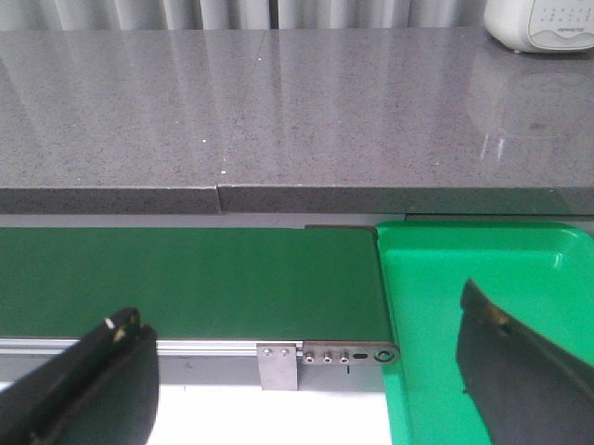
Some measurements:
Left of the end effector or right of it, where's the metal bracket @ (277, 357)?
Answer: left
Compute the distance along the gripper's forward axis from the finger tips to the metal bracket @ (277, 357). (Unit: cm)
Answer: 22.6 cm
